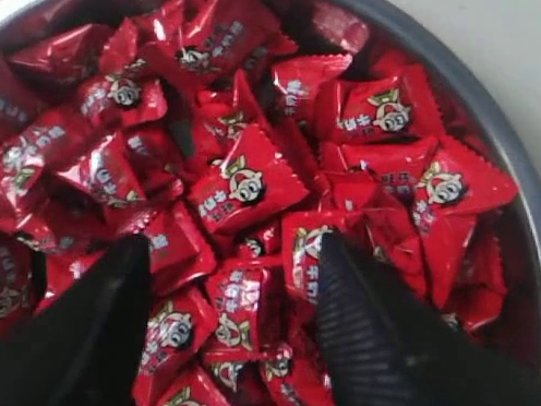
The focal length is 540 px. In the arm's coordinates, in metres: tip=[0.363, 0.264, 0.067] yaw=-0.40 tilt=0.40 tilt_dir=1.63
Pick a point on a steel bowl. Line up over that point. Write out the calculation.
Steel bowl: pixel (531, 331)
Spot straight below the gripper: (266, 222)
Gap right in the picture ~ 0.079 m
Gap up in the picture ~ -0.026 m
Picture right, in the arm's axes = (cos(yaw), sin(yaw)) = (cos(-0.40), sin(-0.40)) = (0.921, -0.389)
Picture up, in the arm's axes = (-sin(yaw), cos(yaw)) = (0.389, 0.921)
Move = gap right * picture right + gap up * picture up = 0.079 * (0.921, -0.389) + (-0.026) * (0.389, 0.921) = (0.063, -0.055) m
Target = tip + move = (0.363, 0.264) + (0.063, -0.055) = (0.426, 0.209) m
Length of the move = sqrt(0.063**2 + (-0.055)**2) = 0.084 m
Lined up before the move (within 0.02 m)? 0.084 >= 0.02, so no
